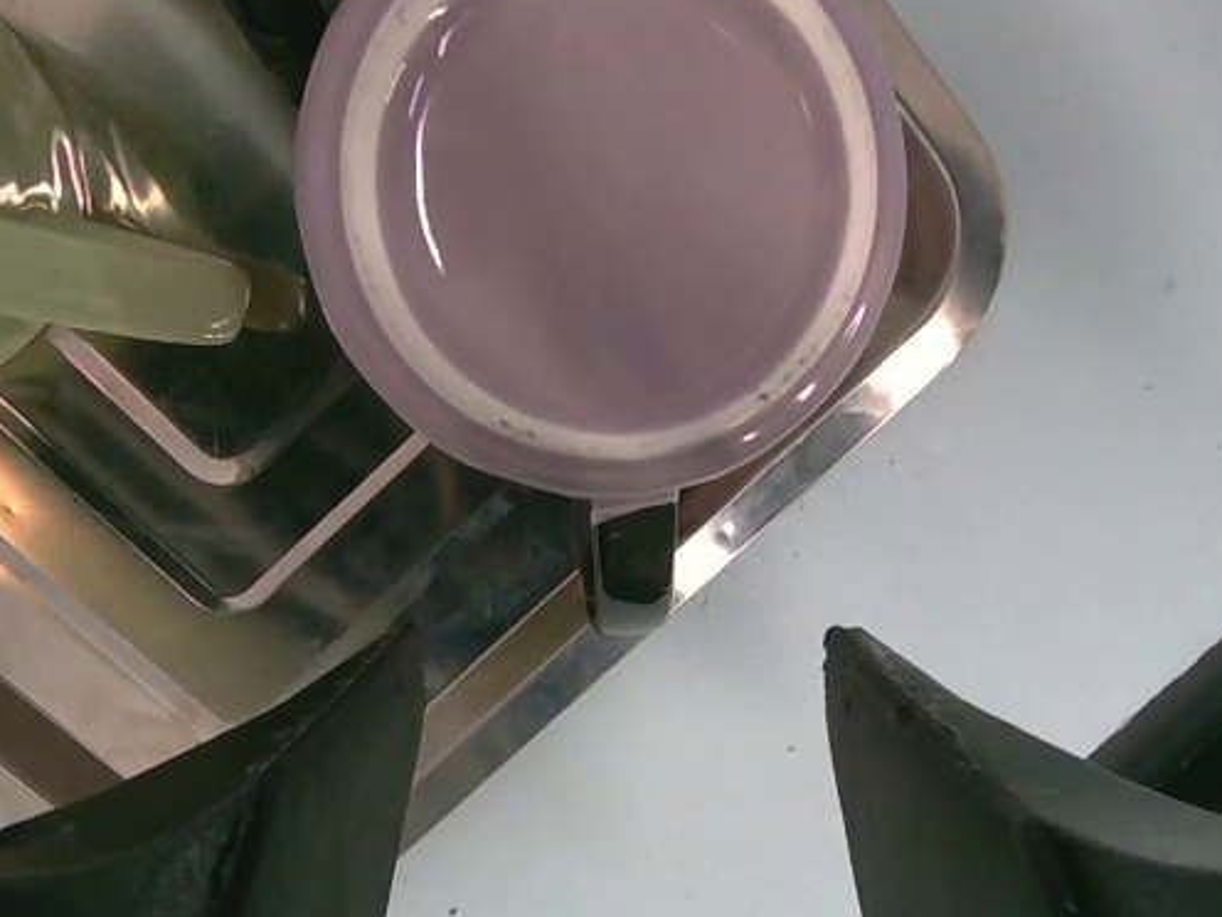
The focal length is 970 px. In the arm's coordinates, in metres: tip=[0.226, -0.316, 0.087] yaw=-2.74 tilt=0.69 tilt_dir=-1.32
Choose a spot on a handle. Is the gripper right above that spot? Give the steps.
Handle: at (622, 543)
Spot straight below the gripper: (606, 602)
Gap right in the image ≈ 0.002 m
Gap up in the image ≈ 0.014 m
Image right, in the arm's axes = (cos(yaw), sin(yaw)) = (cos(-2.74), sin(-2.74)) = (-0.920, -0.391)
Image up, in the arm's axes = (-sin(yaw), cos(yaw)) = (0.391, -0.920)
Move = gap right × image right + gap up × image up = 0.002 × (-0.920, -0.391) + 0.014 × (0.391, -0.920) = (0.004, -0.014) m
Target = tip + move = (0.226, -0.316) + (0.004, -0.014) = (0.230, -0.330) m
Distance to move = √(0.004² + (-0.014)²) = 0.015 m
Lined up (within 0.02 m)? 0.015 < 0.02, so yes
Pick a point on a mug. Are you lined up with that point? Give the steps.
Mug: at (602, 161)
Spot straight below the gripper: (606, 602)
Gap right in the image ≈ -0.003 m
Gap up in the image ≈ 0.070 m
Image right, in the arm's axes = (cos(yaw), sin(yaw)) = (cos(-2.74), sin(-2.74)) = (-0.920, -0.391)
Image up, in the arm's axes = (-sin(yaw), cos(yaw)) = (0.391, -0.920)
Move = gap right × image right + gap up × image up = -0.003 × (-0.920, -0.391) + 0.070 × (0.391, -0.920) = (0.030, -0.063) m
Target = tip + move = (0.226, -0.316) + (0.030, -0.063) = (0.256, -0.379) m
Distance to move = √(0.030² + (-0.063)²) = 0.070 m
Lined up (within 0.02 m)? 0.070 ≥ 0.02, so no
